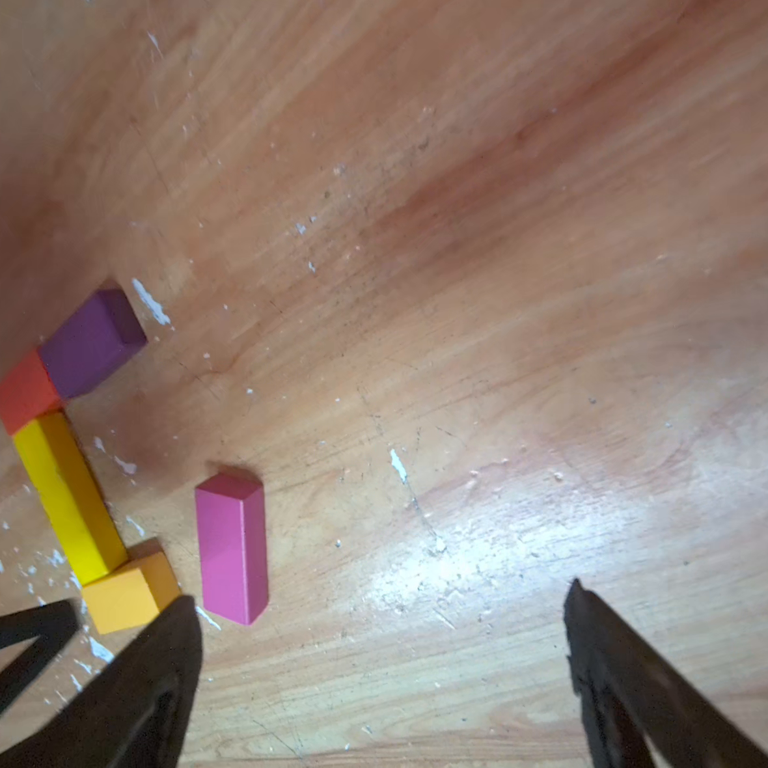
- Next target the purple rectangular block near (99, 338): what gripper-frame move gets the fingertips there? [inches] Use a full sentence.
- From the current fingertip position, the purple rectangular block near (99, 338) is reached by moving 5.4 inches left, 0.2 inches up and 5.1 inches forward.
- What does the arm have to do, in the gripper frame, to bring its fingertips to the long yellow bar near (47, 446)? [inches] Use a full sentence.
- Measured from the fingertips in the gripper's own frame, the long yellow bar near (47, 446) lies 7.5 inches left, 2.3 inches down and 5.4 inches forward.
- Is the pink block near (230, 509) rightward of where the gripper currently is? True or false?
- false
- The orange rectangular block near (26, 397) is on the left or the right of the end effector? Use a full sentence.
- The lateral correction needed for the orange rectangular block near (26, 397) is to the left.
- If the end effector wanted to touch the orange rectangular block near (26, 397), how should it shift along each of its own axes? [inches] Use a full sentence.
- Measured from the fingertips in the end effector's frame, the orange rectangular block near (26, 397) lies 7.9 inches left, 1.4 inches down and 5.8 inches forward.
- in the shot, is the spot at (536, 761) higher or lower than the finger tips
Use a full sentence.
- In the shot, the spot at (536, 761) appears lower than the finger tips.
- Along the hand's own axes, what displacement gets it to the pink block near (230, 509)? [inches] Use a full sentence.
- Using the gripper's own axes, the move from the fingertips to the pink block near (230, 509) is 2.8 inches left, 2.1 inches down and 3.4 inches forward.
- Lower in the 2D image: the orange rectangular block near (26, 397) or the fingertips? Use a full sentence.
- In the 2D image, the fingertips appear lower than the orange rectangular block near (26, 397).
